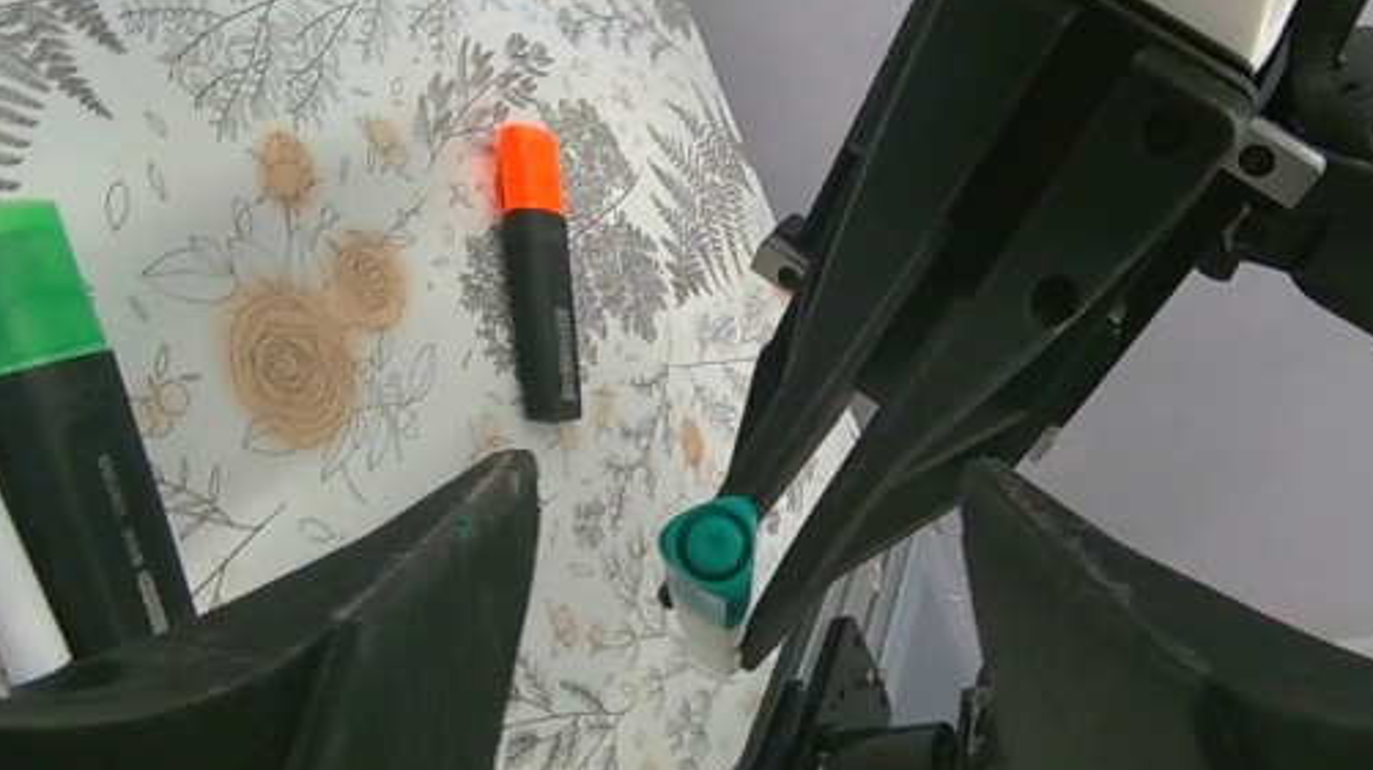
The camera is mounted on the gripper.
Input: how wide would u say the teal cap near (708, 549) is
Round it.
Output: 1 cm
